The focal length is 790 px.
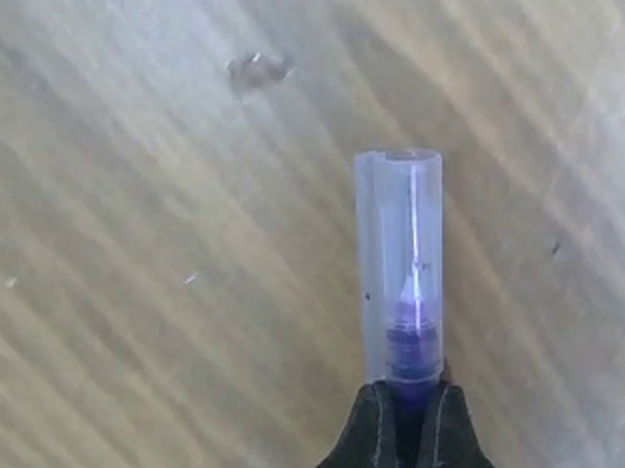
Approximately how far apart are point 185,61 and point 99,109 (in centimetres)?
1.8

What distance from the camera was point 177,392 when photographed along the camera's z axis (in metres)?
0.159

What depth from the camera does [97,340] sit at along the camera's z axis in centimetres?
15.8

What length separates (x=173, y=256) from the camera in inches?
5.93

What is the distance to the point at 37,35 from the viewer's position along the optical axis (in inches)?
5.68

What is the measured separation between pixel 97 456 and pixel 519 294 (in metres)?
0.092

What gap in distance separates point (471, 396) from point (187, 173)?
0.217ft

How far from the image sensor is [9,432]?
168mm

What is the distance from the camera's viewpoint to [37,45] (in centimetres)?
14.5

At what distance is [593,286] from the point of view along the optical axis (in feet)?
0.450

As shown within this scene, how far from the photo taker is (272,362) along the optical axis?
6.03 inches

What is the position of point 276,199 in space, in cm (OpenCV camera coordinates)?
(-0.6, -0.6, 14.4)

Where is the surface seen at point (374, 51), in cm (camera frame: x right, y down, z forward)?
(1.1, -3.0, 13.4)

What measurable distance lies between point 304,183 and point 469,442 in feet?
0.184

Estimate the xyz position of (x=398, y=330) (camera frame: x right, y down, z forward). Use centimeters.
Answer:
(1.5, 1.7, 13.9)

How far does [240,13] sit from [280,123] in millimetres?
19

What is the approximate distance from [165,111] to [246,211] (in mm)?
22

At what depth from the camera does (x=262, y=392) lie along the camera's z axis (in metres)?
0.155
